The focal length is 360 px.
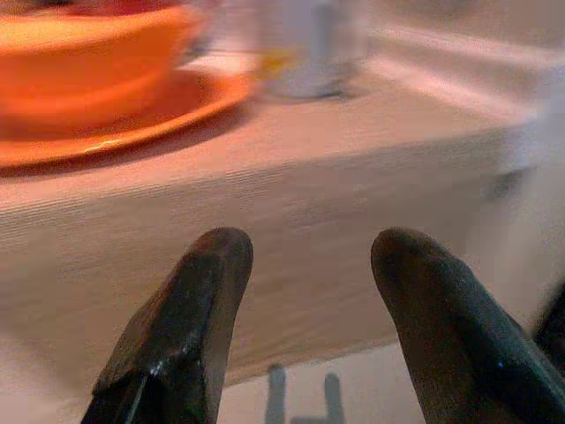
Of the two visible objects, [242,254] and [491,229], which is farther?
[491,229]

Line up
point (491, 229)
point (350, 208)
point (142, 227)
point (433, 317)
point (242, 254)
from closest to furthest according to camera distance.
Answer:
point (433, 317) → point (242, 254) → point (142, 227) → point (350, 208) → point (491, 229)

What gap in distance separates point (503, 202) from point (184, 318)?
0.856ft

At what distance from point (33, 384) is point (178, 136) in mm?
178

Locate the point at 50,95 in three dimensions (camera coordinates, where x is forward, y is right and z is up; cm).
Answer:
(19.2, -12.7, 6.3)

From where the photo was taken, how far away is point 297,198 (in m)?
0.19

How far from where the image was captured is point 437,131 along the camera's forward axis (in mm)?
213

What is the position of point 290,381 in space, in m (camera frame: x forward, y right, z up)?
(0.314, 0.005, -0.149)

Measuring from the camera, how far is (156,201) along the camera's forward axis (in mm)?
170

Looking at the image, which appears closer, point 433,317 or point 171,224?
point 433,317

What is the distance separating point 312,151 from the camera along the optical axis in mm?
196

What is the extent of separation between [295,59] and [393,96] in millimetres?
80

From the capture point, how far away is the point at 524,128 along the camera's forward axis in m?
0.22

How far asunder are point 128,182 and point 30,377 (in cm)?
14.7

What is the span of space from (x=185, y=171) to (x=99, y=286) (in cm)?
7.6

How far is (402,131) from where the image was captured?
0.21 metres

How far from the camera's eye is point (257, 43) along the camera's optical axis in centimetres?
25.7

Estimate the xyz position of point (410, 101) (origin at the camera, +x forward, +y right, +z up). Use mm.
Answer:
(260, 91, 81)

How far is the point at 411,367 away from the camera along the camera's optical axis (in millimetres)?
79

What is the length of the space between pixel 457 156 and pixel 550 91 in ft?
0.21

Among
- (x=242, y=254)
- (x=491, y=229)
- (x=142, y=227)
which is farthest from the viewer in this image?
(x=491, y=229)

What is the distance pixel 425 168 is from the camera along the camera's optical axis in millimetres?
212
